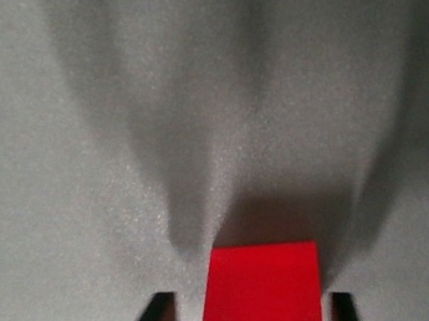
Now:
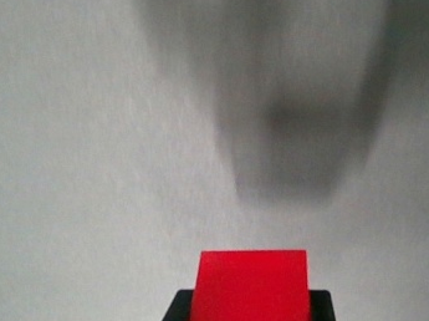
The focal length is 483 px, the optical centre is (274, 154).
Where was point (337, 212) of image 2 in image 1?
out of view
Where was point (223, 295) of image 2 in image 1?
moved
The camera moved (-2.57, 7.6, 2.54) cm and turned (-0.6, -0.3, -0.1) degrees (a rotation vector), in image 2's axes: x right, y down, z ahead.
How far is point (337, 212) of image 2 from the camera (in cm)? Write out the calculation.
Match in image 1: out of view, so can't triangulate
Estimated depth ≈ 18.9 cm
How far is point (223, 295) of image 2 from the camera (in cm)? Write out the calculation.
Match in image 1: it moved, so can't triangulate
Estimated depth ≈ 14.6 cm
